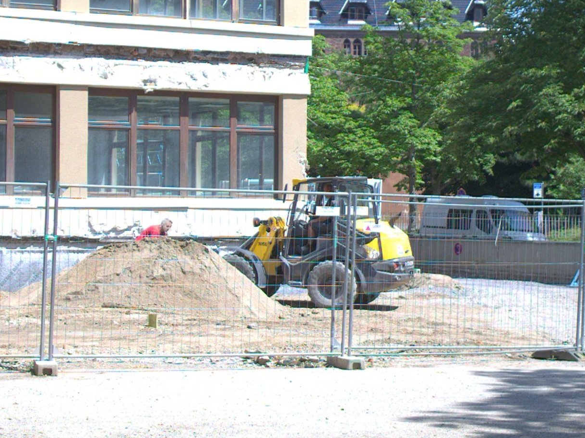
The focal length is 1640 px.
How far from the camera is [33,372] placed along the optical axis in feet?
57.4

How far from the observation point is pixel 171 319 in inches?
917

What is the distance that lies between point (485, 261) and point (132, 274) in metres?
23.0

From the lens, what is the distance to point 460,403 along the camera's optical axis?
1529cm

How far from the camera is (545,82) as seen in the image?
48393 mm

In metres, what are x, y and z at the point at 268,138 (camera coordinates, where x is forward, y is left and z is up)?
(40.33, 0.58, 1.97)

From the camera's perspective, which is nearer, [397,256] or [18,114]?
[397,256]

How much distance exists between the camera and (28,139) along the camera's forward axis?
122 feet

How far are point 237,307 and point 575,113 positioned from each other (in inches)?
887

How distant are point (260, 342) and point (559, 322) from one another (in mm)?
8258

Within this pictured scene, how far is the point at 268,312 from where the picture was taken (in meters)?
28.0

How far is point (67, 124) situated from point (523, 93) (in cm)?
1760

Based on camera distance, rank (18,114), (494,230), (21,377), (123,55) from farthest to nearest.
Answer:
(494,230)
(18,114)
(123,55)
(21,377)

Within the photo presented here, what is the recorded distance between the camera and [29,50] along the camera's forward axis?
122ft

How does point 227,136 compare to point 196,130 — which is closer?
point 196,130

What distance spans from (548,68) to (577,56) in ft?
3.09

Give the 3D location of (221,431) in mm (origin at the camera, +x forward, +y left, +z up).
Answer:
(12727, 550, -1640)

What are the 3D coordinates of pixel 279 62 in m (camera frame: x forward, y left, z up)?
(40.15, 0.32, 3.81)

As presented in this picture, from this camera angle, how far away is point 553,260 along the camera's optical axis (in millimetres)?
46868

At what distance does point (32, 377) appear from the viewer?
55.7 feet

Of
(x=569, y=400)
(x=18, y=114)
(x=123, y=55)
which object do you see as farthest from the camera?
(x=18, y=114)

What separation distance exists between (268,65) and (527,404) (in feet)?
84.0
